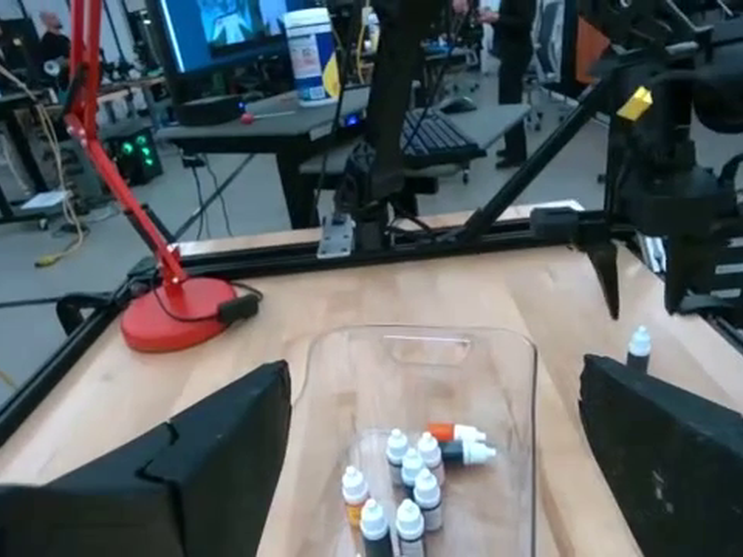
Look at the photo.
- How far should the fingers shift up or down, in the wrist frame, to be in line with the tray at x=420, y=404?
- down: 8.2 inches
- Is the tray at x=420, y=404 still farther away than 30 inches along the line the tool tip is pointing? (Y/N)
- N
